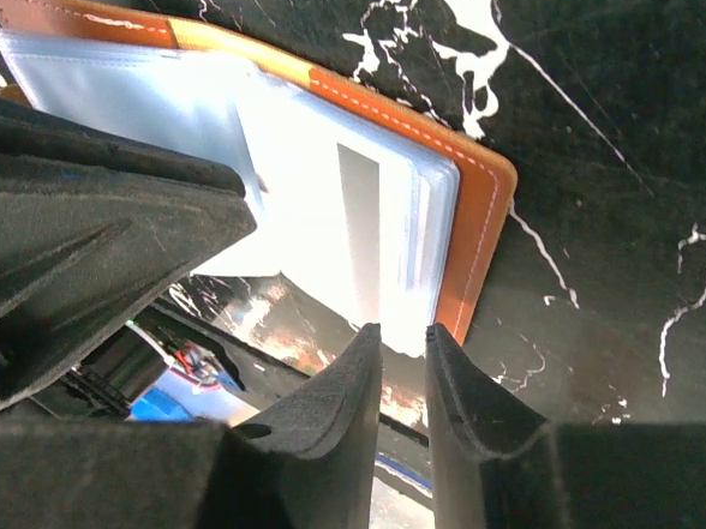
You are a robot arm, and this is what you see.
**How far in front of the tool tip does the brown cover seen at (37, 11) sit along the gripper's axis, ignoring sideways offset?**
8.3 cm

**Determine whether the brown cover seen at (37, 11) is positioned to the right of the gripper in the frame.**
No

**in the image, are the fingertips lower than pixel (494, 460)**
No

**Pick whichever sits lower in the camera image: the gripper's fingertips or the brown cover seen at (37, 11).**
The gripper's fingertips

